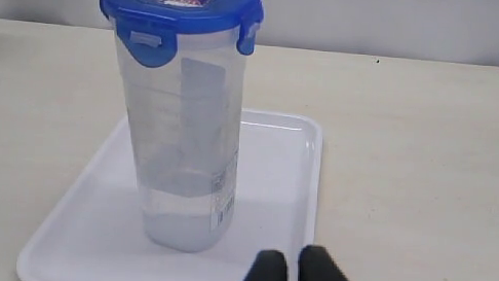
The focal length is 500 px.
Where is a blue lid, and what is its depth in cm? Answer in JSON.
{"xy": [153, 6], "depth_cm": 26.2}
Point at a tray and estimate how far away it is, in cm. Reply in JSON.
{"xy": [91, 253], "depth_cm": 37.0}
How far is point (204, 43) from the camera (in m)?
0.269
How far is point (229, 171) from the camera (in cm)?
35.7
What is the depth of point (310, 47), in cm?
72.7
